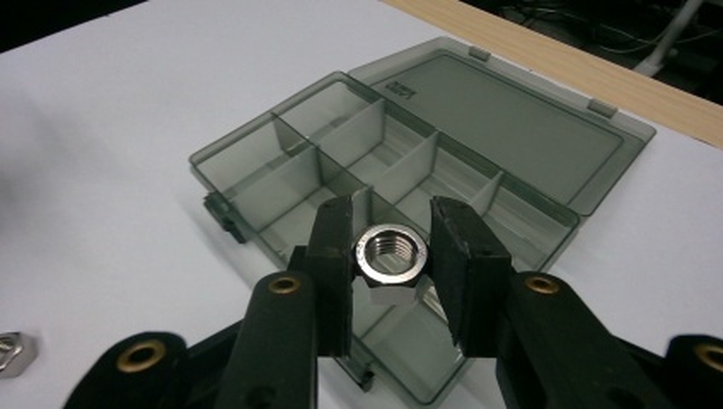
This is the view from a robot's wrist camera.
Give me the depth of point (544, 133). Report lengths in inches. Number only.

11.2

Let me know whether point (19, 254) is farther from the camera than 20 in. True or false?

false

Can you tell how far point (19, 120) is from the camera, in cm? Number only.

32.6

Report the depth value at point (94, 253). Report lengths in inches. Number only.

9.5

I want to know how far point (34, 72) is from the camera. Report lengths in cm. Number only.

36.8

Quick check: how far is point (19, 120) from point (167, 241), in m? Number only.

0.215

